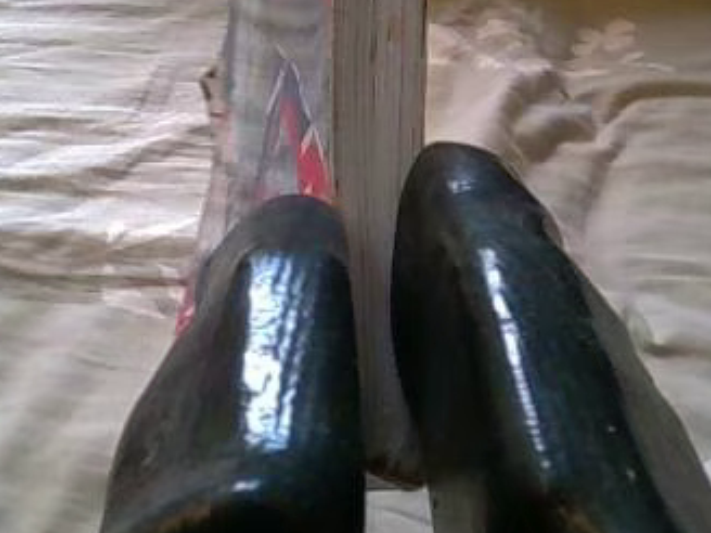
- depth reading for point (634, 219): 463mm
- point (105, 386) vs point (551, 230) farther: point (105, 386)
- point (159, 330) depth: 411mm
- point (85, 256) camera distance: 446mm
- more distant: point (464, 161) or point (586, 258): point (586, 258)
